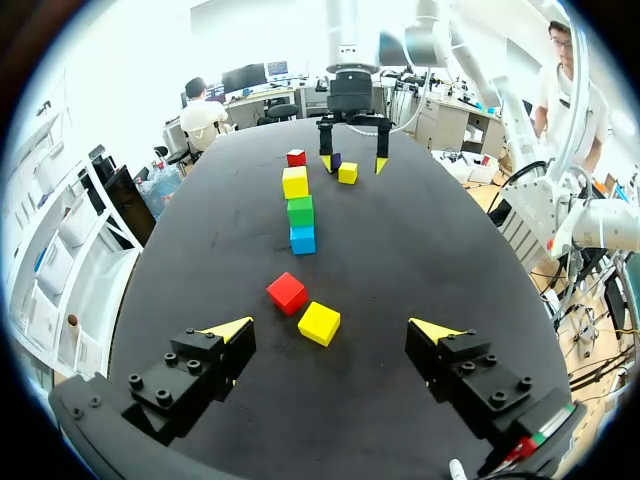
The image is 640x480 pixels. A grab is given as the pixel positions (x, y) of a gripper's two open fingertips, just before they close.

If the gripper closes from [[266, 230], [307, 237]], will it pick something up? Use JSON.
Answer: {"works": false, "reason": "slips"}

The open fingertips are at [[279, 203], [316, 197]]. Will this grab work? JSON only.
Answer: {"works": true}

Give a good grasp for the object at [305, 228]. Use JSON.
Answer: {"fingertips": [[269, 201], [326, 192]]}

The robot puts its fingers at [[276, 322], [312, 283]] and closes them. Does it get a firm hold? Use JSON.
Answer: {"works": true}

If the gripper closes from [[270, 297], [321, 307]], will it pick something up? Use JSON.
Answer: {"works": false, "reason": "blocked"}

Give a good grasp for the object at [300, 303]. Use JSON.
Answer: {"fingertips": [[271, 312], [305, 283]]}

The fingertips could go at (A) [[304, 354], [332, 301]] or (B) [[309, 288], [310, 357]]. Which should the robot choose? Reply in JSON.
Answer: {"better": "A", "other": "blocked"}

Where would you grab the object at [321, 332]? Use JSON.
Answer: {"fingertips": [[298, 316], [344, 338]]}

